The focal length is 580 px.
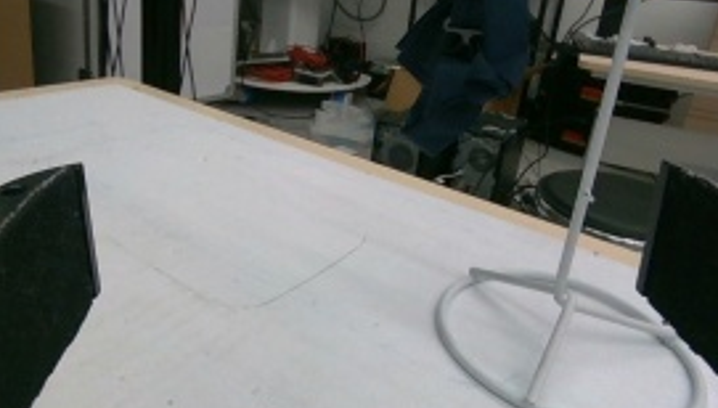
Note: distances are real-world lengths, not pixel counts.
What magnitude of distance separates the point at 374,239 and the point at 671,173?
0.331 meters

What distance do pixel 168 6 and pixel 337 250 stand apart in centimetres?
125.1

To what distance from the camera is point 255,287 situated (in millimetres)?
343

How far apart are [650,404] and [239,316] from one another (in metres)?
0.211

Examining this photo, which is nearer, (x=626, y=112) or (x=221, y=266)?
(x=221, y=266)

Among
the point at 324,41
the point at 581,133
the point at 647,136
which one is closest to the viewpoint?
the point at 647,136

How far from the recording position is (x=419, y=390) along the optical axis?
28.6 centimetres

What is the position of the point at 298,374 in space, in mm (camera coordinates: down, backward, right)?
(82, -283, -30)

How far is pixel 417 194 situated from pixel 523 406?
9.54 inches

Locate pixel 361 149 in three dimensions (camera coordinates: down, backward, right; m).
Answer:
(-0.253, -2.656, 0.006)

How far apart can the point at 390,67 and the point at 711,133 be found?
1.935 meters

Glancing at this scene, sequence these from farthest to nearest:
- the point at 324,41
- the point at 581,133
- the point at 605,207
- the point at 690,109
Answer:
1. the point at 324,41
2. the point at 581,133
3. the point at 690,109
4. the point at 605,207

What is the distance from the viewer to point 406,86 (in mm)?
2821

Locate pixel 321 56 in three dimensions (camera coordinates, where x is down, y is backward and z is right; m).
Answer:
(-0.810, -3.118, -0.208)

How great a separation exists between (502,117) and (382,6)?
1814 millimetres

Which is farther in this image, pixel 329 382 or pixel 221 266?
pixel 221 266

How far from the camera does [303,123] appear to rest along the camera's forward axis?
2.848m

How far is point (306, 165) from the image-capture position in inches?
21.08

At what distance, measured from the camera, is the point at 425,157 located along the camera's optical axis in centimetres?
175.4

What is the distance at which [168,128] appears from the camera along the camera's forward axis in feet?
1.906

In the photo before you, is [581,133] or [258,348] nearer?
[258,348]

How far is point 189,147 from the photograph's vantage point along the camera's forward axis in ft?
1.775

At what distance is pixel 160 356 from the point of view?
27.9 cm
